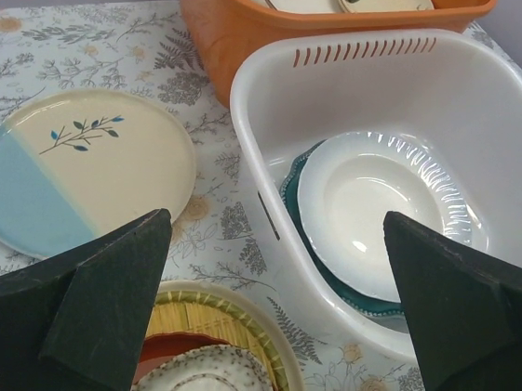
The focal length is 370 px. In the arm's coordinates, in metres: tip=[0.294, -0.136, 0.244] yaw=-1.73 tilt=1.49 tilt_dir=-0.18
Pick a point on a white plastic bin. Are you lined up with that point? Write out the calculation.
White plastic bin: pixel (435, 87)
Spot straight below the gripper: (219, 327)
Gap right in the picture ≈ 0.232 m
Gap up in the picture ≈ 0.281 m
Picture right, in the arm's axes = (cos(yaw), sin(yaw)) = (cos(-1.73), sin(-1.73)) = (-0.159, -0.987)
Picture up, in the arm's axes = (-sin(yaw), cos(yaw)) = (0.987, -0.159)
Move = gap right × picture right + gap up × picture up = 0.232 × (-0.159, -0.987) + 0.281 × (0.987, -0.159) = (0.240, -0.274) m
New position = tip + move = (0.294, -0.136) + (0.240, -0.274) = (0.534, -0.410) m
Distance to move = √(0.240² + (-0.274)²) = 0.364 m
Lined up (within 0.02 m)? 0.364 ≥ 0.02, so no
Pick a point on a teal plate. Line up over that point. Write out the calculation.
Teal plate: pixel (371, 306)
Spot straight below the gripper: (219, 327)
Gap right in the picture ≈ 0.130 m
Gap up in the picture ≈ 0.019 m
Picture right, in the arm's axes = (cos(yaw), sin(yaw)) = (cos(-1.73), sin(-1.73)) = (-0.159, -0.987)
Picture up, in the arm's axes = (-sin(yaw), cos(yaw)) = (0.987, -0.159)
Move = gap right × picture right + gap up × picture up = 0.130 × (-0.159, -0.987) + 0.019 × (0.987, -0.159) = (-0.002, -0.131) m
New position = tip + move = (0.294, -0.136) + (-0.002, -0.131) = (0.292, -0.267) m
Distance to move = √((-0.002)² + (-0.131)²) = 0.131 m
Lined up to begin with (within 0.02 m)? 0.131 ≥ 0.02, so no
